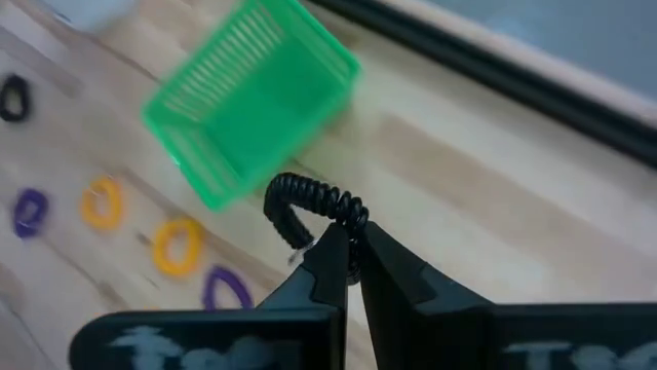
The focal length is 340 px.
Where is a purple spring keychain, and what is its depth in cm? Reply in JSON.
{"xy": [31, 209], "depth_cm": 36.5}
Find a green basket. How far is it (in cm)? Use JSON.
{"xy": [249, 99], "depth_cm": 31.0}
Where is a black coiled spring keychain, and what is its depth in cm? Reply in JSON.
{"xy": [298, 190], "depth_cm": 11.3}
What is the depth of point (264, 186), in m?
0.303
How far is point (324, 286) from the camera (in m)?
0.065
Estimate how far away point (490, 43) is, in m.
0.258
